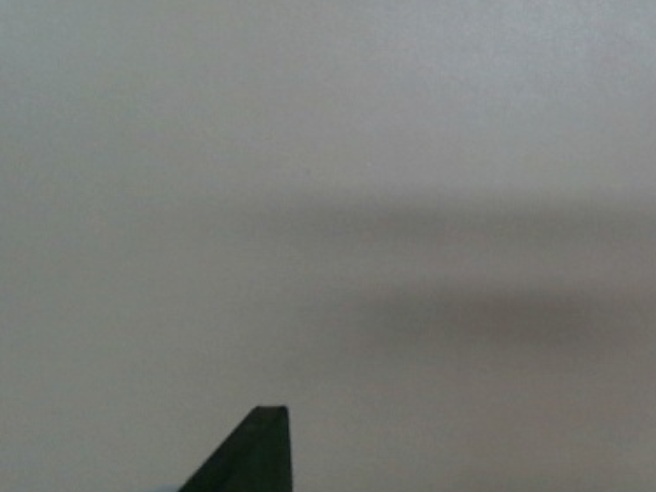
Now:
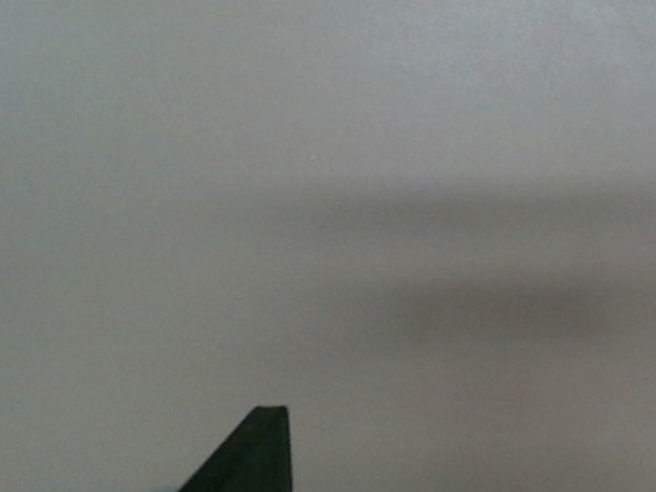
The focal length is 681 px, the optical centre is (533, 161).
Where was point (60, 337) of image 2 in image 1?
[111, 332]
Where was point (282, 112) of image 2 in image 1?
[339, 120]
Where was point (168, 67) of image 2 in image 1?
[231, 71]
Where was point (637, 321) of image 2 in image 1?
out of view
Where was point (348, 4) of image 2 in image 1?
[409, 16]
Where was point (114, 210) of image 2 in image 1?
[170, 210]
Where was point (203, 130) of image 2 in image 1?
[262, 134]
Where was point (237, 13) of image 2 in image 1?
[300, 21]
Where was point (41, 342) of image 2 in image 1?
[92, 337]
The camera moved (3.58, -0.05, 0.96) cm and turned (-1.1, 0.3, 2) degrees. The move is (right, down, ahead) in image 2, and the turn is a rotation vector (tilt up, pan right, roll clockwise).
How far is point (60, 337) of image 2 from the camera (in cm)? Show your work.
In image 1: (111, 332)
Lens distortion: too large to triangulate
Estimated depth ≈ 51.6 cm
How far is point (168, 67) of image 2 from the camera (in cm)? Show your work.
In image 1: (231, 71)
Lens distortion: small
With the camera's turn undone = (231, 71) rotated by (1.1, -0.3, -2) degrees = (223, 68)
Shift in x = 223 − 168 = 55 px
Pixels from centre = 223 − 533 = -310 px
Depth = (focal length × move right − pixels from centre × move ahead) ÷ shift = (681 × 3.58 − (-310) × 0.96) ÷ 55 = (2437.98 − (-297.6)) ÷ 55 = 2735.58 ÷ 55 = 49.7 cm
